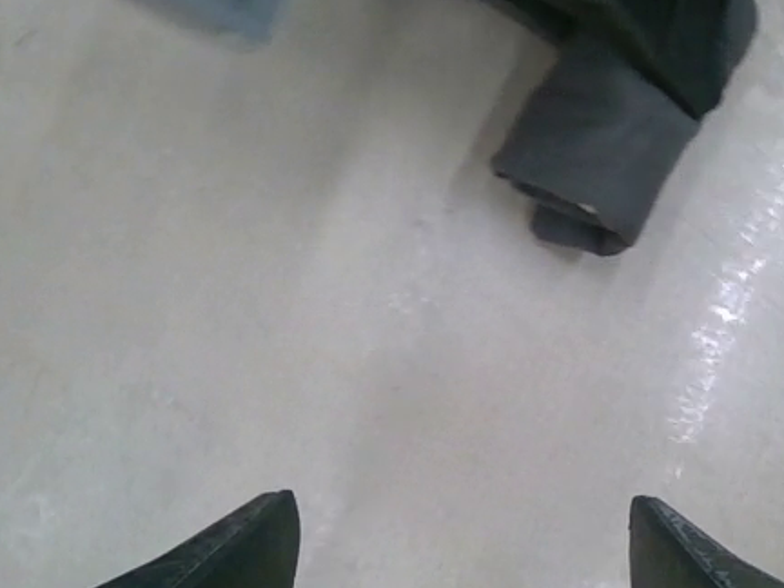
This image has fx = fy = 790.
What side-to-side motion aligns the claw with the black fabric garment at column 588, row 155?
36 mm to the right
In the direction the gripper is pointing, how far off is the black fabric garment at column 588, row 155?
around 142 mm
